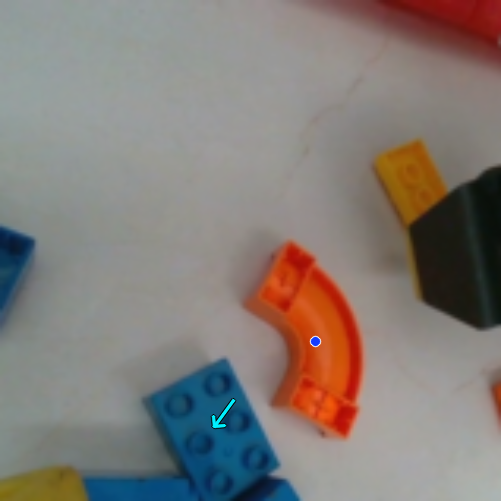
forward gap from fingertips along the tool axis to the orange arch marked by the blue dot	4.9 inches
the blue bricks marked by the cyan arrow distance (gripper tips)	4.0 inches
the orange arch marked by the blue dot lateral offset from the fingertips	0.3 inches to the left
